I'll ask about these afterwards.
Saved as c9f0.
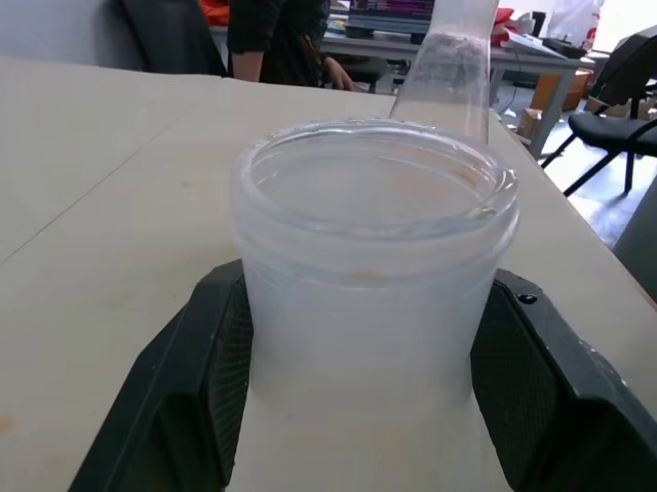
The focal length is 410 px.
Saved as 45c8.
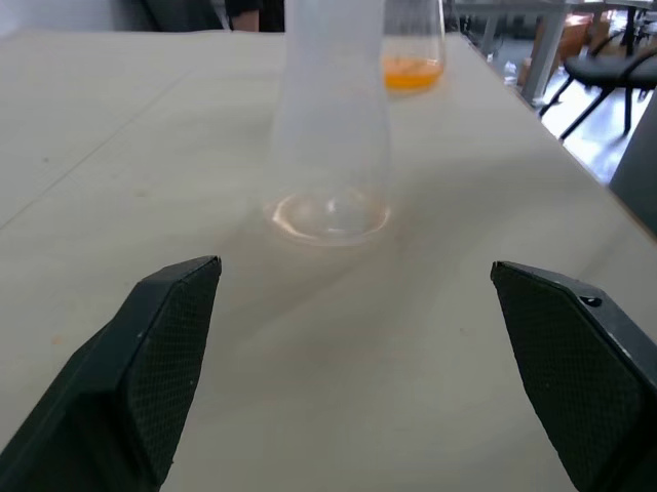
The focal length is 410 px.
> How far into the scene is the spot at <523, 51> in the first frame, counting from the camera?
111.9 cm
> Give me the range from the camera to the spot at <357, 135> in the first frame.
9.6 cm
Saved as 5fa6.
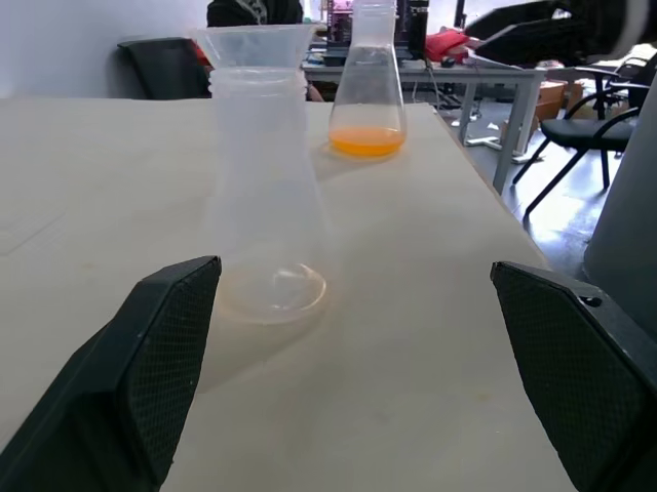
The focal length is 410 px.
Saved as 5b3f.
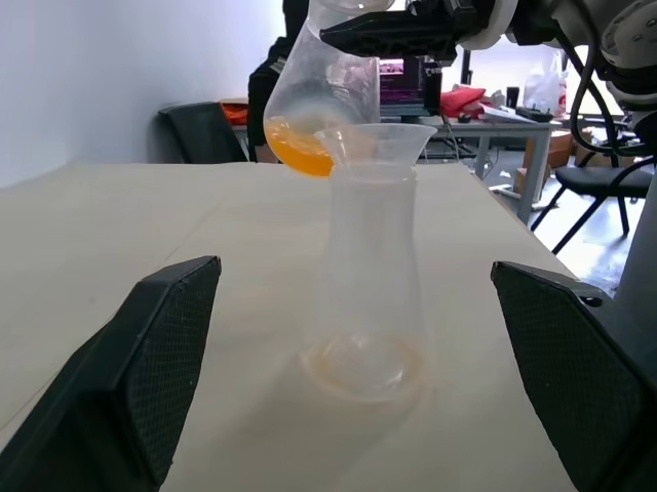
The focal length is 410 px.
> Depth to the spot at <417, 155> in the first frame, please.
9.3 cm
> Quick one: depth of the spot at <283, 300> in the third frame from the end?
20.5 cm
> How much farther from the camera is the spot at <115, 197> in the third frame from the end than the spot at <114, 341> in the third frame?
22.6 cm
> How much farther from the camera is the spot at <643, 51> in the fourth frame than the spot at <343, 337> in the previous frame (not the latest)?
4.5 cm
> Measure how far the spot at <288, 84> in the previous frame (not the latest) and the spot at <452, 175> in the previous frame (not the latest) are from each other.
29.6 cm
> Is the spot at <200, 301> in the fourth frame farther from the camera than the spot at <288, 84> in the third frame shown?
no
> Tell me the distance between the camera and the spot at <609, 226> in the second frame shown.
26.4 cm
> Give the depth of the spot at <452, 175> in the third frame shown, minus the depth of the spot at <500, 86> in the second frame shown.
-6.6 cm
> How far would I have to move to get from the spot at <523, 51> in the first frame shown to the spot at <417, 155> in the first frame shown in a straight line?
127.2 cm
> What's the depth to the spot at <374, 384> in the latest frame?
22.8 cm
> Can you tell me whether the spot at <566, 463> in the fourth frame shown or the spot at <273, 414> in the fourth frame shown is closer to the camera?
the spot at <566, 463> in the fourth frame shown
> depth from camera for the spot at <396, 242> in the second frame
24.4 cm
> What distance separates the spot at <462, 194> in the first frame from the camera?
8.4 cm
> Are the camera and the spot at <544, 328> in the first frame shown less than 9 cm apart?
yes
